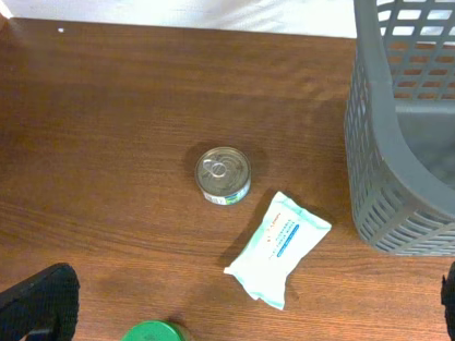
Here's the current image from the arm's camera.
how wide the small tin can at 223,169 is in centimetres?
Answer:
About 7.4 cm
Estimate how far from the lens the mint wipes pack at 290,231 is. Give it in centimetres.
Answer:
About 45.0 cm
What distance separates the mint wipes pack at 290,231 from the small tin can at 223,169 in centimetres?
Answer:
About 12.4 cm
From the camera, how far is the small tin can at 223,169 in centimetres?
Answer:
About 48.5 cm
